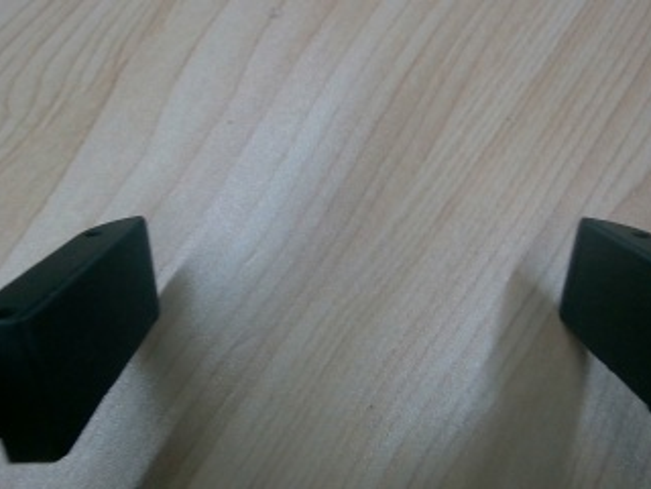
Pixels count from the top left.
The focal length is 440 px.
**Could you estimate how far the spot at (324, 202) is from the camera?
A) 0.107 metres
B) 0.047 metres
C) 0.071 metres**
A

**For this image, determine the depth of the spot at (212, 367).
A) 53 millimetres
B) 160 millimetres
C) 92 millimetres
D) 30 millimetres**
C

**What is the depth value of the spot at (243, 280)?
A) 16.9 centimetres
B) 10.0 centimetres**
B

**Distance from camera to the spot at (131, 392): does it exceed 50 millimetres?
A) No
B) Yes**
B

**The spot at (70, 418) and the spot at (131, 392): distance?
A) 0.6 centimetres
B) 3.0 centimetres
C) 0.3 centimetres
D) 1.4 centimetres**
B

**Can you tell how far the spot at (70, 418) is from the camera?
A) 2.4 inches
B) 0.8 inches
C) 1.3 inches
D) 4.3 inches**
A

